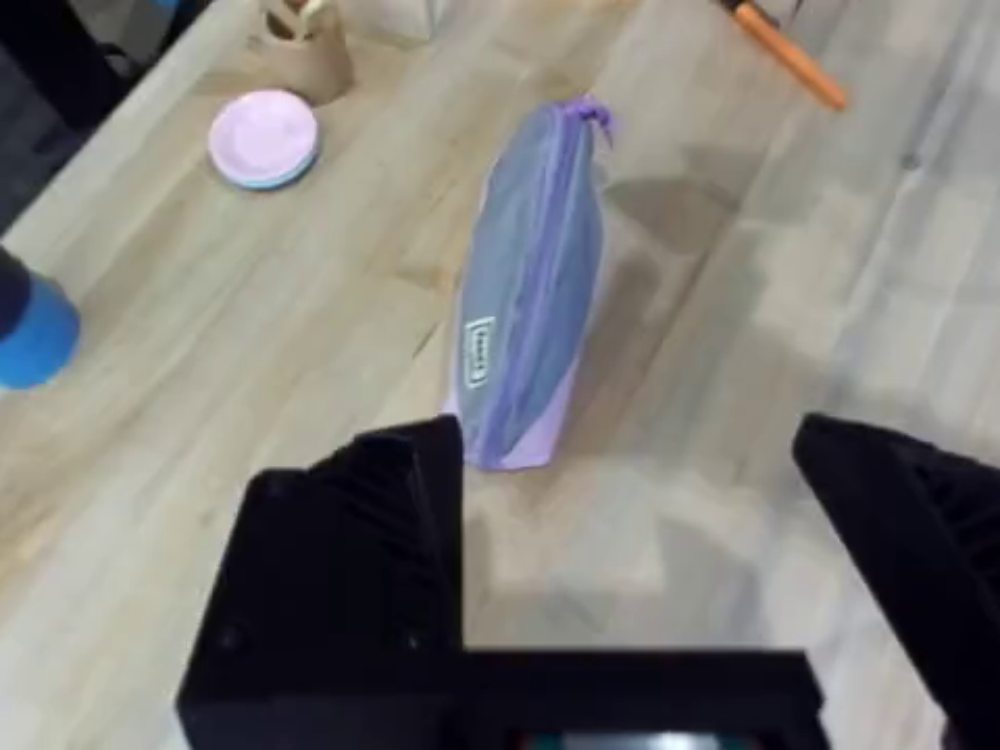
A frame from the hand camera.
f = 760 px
Please work out how wide the bag at <530, 282> is. -> 7.8 cm.
Sanity check: how long is the bag at <530, 282> really? -> 21.8 cm.
distance camera the small sewn label at <478, 330> -> 43.4 cm.
For the orange pen at <761, 34> and the bag at <530, 282>, whose distance to the camera is larger? -> The orange pen.
